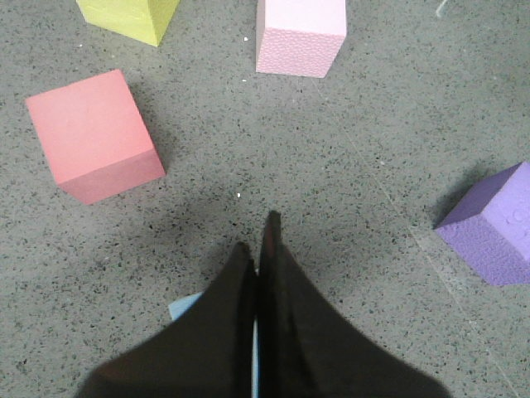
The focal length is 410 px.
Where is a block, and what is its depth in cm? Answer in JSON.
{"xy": [100, 152], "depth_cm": 25.0}
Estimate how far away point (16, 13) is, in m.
0.33
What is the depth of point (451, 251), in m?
0.32
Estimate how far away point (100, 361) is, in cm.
27.2
